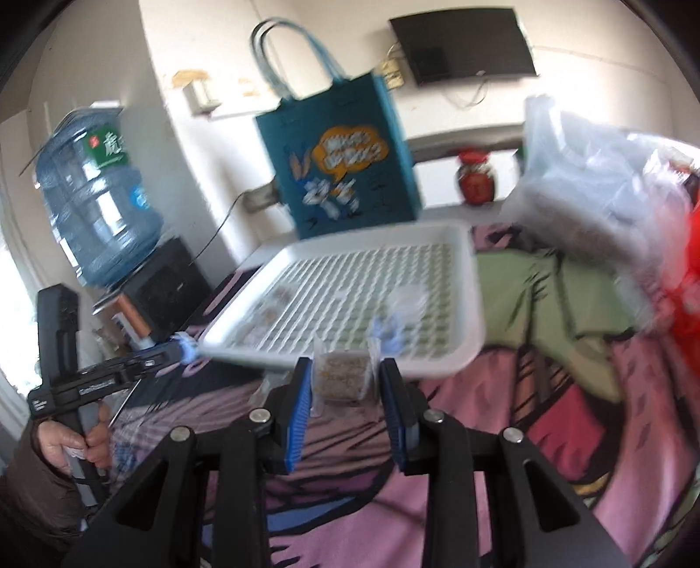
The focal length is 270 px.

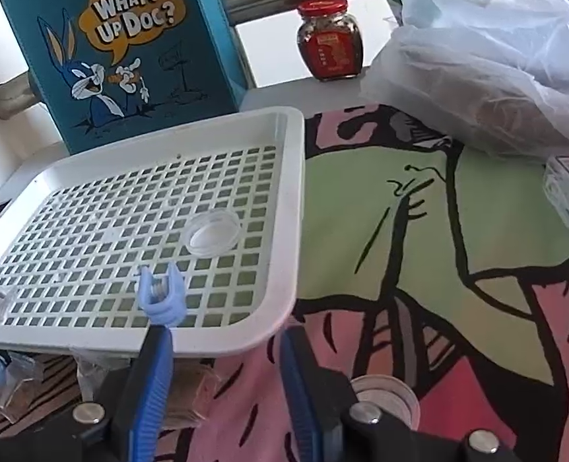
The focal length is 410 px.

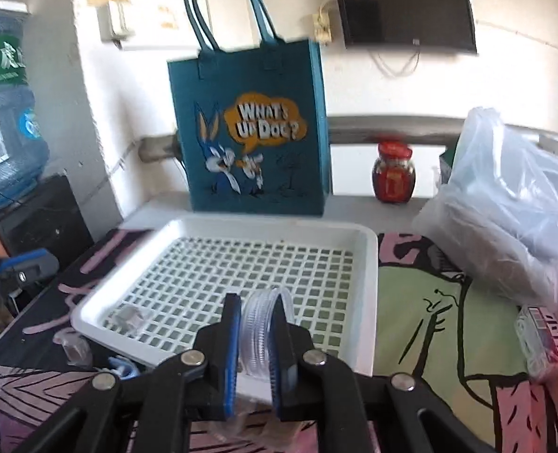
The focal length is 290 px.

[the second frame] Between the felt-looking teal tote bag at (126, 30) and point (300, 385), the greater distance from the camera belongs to the felt-looking teal tote bag at (126, 30).
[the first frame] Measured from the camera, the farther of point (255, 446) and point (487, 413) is point (487, 413).
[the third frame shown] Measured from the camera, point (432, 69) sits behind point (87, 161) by 0.699 metres.
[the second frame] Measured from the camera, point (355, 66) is 0.472 metres away.
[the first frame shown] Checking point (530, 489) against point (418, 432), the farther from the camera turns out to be point (418, 432).
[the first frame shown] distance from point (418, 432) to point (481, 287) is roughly 0.242 metres
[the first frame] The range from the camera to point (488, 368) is 0.190 metres.
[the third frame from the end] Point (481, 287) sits 0.270 metres from the camera.
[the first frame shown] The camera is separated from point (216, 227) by 0.560 metres.
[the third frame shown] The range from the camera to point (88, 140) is 0.484 metres.
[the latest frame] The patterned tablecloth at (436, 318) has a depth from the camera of 0.259 metres.
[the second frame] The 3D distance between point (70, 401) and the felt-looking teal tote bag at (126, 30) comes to 0.413 metres.
